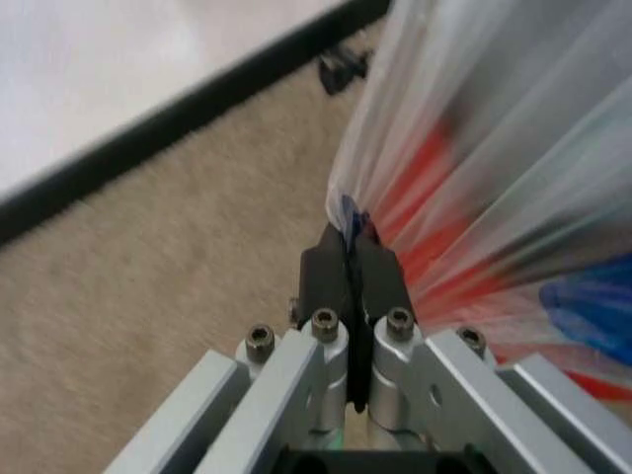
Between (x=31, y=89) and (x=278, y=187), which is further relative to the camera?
(x=278, y=187)

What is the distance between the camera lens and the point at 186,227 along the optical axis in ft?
1.29

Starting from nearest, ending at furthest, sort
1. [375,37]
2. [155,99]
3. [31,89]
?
[31,89] → [155,99] → [375,37]

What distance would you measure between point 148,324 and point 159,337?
0.059 ft

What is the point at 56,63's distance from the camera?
305mm

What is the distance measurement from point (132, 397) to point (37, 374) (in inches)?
4.17

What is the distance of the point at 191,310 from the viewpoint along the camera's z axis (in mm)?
358

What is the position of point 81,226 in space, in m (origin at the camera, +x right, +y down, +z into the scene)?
(-0.289, -0.012, 0.394)

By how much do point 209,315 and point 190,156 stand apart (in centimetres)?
17.3

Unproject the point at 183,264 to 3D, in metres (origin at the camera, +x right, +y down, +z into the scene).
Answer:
(-0.155, 0.022, 0.377)

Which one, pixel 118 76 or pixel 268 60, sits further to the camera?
pixel 268 60

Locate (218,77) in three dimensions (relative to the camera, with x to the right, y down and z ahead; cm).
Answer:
(-12.5, -15.8, 41.6)

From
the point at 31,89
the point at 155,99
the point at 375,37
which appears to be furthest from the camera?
the point at 375,37

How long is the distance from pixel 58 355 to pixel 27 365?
31 millimetres

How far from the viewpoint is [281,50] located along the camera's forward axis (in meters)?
0.45

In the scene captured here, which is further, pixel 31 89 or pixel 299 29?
pixel 299 29

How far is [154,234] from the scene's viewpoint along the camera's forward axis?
0.39m

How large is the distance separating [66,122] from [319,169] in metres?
0.29

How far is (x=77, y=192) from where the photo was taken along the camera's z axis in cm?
39.4

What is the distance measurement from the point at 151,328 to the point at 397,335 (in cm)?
33.6

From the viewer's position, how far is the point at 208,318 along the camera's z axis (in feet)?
1.17

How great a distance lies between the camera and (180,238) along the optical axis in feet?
1.27

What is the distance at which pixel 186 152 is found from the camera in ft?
1.43
